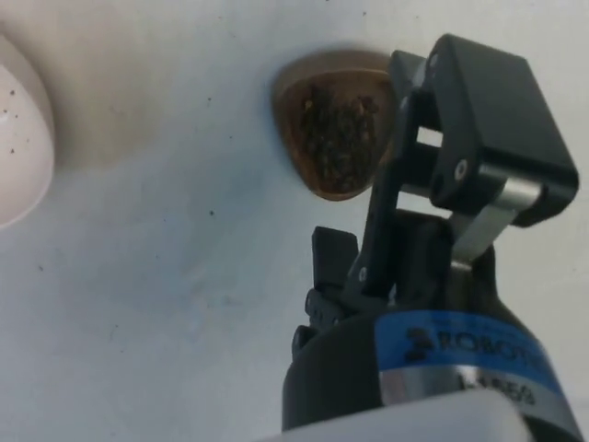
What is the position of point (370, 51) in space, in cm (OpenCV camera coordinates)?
(3.9, -9.6, 30.0)

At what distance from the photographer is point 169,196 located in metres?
0.355

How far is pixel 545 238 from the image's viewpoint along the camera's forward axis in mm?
407

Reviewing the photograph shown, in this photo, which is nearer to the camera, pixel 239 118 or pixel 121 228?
pixel 239 118

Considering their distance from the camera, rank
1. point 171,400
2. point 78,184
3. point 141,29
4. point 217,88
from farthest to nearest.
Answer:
point 171,400 → point 78,184 → point 217,88 → point 141,29

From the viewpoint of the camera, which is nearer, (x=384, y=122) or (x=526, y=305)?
(x=384, y=122)

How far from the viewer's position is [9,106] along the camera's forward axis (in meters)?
0.302

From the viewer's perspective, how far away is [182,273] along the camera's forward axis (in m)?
0.402

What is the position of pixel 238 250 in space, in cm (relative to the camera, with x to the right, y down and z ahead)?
(-4.1, 1.3, 39.1)

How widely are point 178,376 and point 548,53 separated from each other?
371mm

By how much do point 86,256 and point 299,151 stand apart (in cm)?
17.1

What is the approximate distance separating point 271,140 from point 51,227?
156 mm

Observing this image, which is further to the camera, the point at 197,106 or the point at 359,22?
the point at 197,106

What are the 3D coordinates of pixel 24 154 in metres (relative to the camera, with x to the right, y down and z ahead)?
(-0.149, -0.042, 0.309)

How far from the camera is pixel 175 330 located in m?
0.443

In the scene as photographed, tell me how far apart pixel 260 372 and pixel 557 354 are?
0.266 m

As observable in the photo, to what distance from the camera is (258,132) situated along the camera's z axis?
32.9 cm

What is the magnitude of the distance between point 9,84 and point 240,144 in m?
0.125

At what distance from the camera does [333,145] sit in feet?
1.062

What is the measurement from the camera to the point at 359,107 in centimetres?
31.5

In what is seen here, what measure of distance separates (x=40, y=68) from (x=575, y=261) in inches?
15.10

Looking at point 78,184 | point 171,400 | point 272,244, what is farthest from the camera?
point 171,400

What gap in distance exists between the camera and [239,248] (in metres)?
0.390
